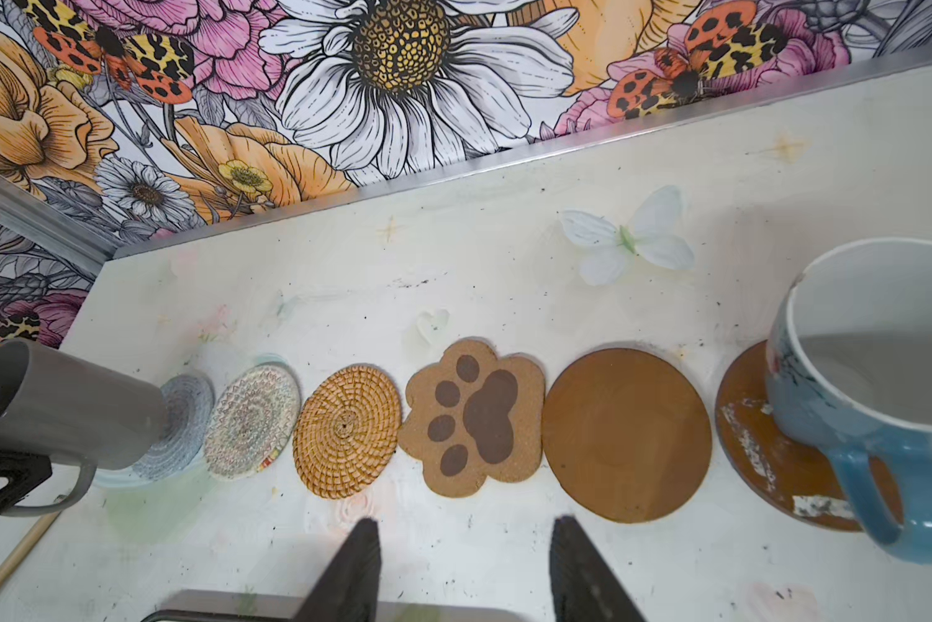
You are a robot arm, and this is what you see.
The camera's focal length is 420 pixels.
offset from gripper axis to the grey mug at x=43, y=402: left: 31.2 cm, then down: 11.5 cm
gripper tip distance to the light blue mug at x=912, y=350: 25.8 cm
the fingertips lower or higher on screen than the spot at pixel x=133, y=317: lower
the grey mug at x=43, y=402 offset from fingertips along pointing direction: 19.0 cm
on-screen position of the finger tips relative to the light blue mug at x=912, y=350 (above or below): below
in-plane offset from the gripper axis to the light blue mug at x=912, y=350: right: 23.0 cm, then down: 2.8 cm
